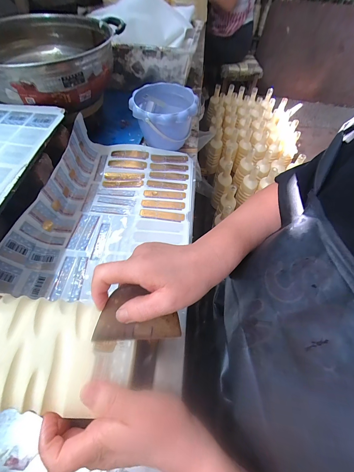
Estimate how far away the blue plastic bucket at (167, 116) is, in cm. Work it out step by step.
Endpoints: (128, 107), (198, 107)
Actual size: about 16.9 cm
Size in the image = 198 - 128 = 70 px
Focal length: about 220 px
Distance = focal length * actual size / size in the image = 220 * 16.9 / 70 = 53.1 cm
